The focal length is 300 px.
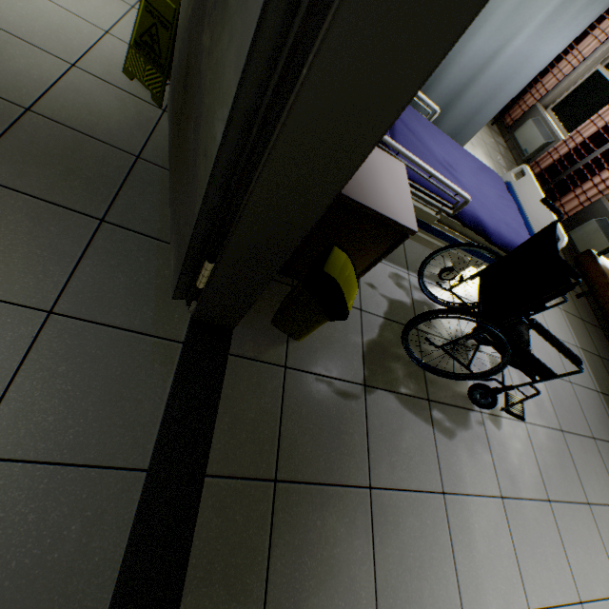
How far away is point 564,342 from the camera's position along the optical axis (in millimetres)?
3301

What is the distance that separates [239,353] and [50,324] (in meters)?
0.74

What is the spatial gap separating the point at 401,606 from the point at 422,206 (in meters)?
2.05

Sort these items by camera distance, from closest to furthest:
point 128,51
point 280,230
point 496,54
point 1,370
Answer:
point 280,230
point 1,370
point 128,51
point 496,54

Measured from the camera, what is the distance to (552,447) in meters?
2.33

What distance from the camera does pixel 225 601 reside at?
1.04 metres

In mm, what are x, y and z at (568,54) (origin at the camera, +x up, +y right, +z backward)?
(4454, 4709, -5430)

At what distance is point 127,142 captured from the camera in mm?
1705

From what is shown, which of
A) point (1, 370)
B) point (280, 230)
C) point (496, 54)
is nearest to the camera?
point (280, 230)

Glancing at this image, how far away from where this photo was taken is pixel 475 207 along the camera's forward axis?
206 cm

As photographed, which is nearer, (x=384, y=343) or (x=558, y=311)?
(x=384, y=343)

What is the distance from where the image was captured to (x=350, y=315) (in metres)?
1.93

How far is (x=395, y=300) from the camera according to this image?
222cm

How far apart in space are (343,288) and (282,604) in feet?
3.93

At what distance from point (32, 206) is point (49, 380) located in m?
0.78

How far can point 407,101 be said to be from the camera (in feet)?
1.93

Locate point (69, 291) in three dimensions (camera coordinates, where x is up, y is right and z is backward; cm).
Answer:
(5, -95, -123)

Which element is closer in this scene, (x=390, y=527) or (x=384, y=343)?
(x=390, y=527)

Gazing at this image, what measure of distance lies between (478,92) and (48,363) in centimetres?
369

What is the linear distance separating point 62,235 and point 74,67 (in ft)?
3.95

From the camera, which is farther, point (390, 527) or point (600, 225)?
point (600, 225)

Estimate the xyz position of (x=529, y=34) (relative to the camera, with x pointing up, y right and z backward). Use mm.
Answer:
(2128, 1775, -2402)

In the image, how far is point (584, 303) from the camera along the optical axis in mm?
4184
